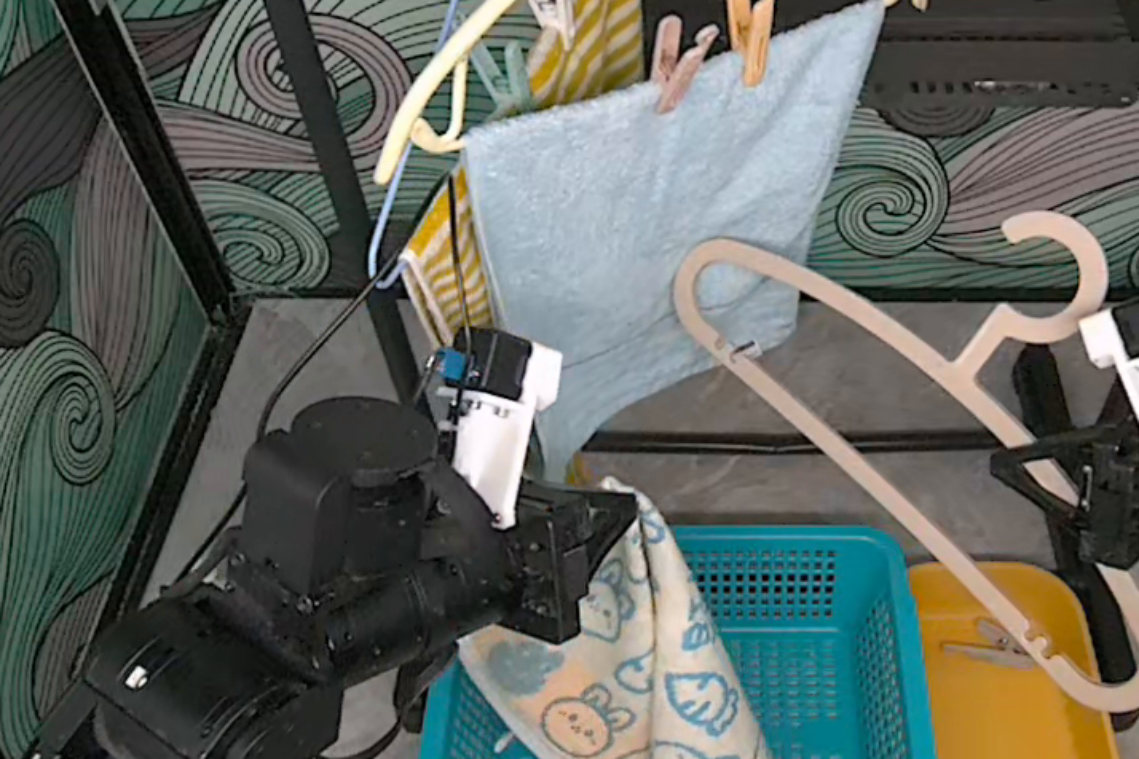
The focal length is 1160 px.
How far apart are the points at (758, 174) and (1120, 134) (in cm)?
52.4
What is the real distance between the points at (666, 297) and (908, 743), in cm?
36.0
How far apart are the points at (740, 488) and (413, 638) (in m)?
0.599
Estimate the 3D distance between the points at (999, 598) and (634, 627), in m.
0.237
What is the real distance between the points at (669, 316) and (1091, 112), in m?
0.529
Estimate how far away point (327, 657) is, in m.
0.460
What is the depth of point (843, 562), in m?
0.932
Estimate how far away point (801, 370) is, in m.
1.170
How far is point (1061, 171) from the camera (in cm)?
116.9
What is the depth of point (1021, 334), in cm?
70.0
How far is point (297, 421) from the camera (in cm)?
46.1
